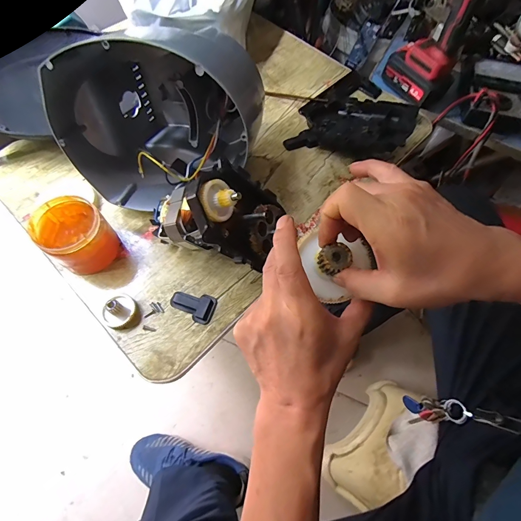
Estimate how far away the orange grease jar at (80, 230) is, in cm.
42.1
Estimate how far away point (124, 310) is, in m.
0.381
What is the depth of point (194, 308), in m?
0.415
